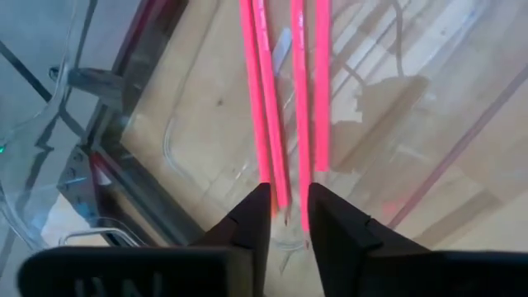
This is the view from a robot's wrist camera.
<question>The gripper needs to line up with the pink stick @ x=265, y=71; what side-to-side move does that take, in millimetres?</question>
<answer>For the pink stick @ x=265, y=71: 11 millimetres left.</answer>
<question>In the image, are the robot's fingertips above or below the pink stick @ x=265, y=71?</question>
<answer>The robot's fingertips appear below the pink stick @ x=265, y=71 in the image.</answer>
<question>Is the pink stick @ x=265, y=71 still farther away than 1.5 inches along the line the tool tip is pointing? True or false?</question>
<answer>true</answer>
